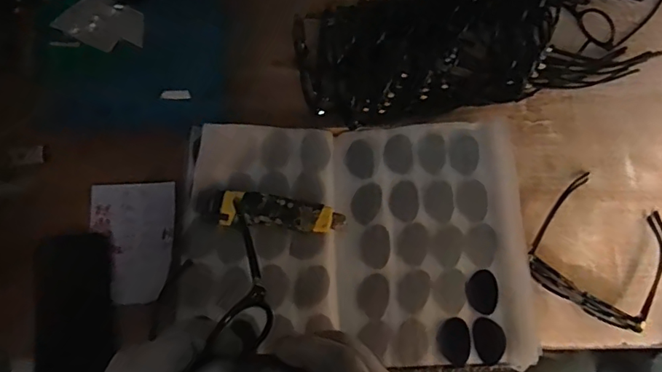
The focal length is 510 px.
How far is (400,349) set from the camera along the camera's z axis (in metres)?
0.56

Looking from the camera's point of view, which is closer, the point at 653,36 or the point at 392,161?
the point at 392,161

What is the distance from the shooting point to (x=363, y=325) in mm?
563

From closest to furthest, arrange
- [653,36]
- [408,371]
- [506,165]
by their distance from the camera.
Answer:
1. [408,371]
2. [506,165]
3. [653,36]

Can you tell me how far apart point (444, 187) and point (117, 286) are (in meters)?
0.40

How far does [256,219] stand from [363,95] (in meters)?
0.21

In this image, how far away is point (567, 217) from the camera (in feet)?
2.12

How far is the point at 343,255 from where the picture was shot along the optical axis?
0.58 metres

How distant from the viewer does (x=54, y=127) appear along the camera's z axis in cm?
63.8

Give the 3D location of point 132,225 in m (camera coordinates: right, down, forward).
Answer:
(-0.238, 0.048, 0.619)

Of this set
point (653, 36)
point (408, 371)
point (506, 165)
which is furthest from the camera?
point (653, 36)

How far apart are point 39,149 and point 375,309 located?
452 millimetres

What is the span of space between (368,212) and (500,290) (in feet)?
0.56

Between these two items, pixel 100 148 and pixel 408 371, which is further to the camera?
pixel 100 148

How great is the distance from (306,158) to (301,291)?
0.517 ft

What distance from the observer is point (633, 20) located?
72.2 centimetres

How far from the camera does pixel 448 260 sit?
0.58m

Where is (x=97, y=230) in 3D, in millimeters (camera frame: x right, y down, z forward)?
(-281, 54, 619)

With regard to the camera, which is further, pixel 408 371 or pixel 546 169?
pixel 546 169

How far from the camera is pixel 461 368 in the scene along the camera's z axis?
1.816 ft

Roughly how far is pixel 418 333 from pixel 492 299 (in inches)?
3.65

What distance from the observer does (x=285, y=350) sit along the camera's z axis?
31.0 centimetres

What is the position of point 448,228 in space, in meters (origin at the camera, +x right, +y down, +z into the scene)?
(0.137, 0.049, 0.595)
